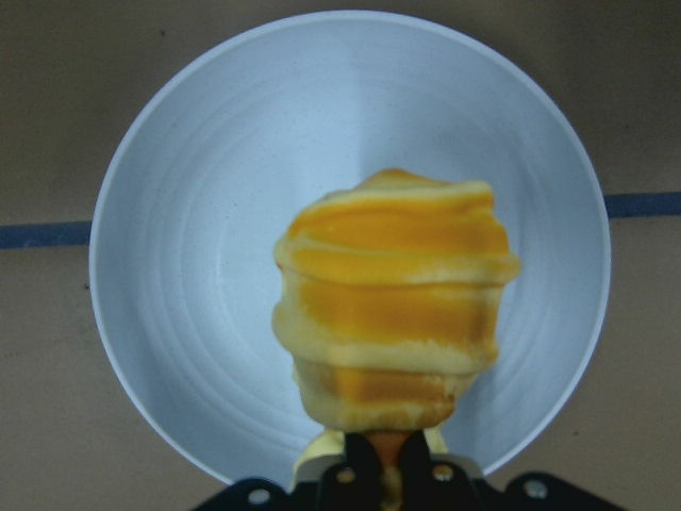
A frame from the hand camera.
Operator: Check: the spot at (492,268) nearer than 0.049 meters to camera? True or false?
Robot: False
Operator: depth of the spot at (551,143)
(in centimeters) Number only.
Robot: 18.3
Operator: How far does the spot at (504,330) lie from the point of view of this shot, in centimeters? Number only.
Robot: 22.1
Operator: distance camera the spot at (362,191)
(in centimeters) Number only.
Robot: 12.4
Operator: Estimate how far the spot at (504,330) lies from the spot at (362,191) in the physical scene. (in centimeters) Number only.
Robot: 12.8
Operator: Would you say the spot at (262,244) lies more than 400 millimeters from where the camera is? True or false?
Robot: False
